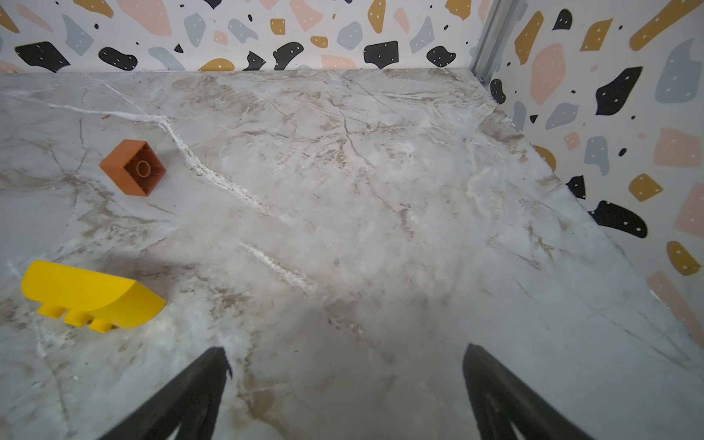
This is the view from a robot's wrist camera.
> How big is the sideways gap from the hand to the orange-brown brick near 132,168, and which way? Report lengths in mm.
176 millimeters left
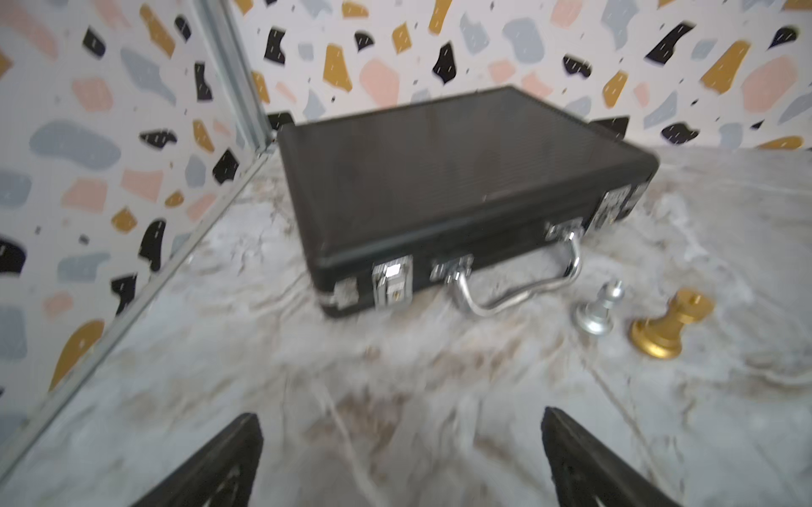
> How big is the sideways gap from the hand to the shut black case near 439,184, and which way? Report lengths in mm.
29 millimeters right
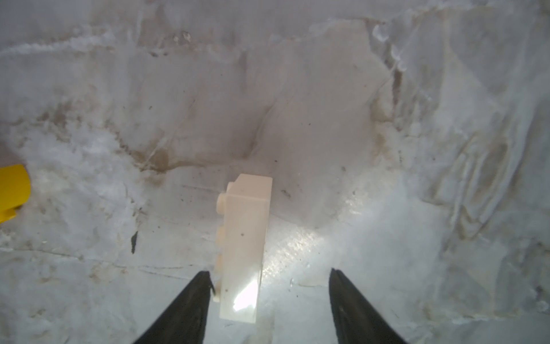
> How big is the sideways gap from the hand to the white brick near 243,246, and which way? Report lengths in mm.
14 millimeters left
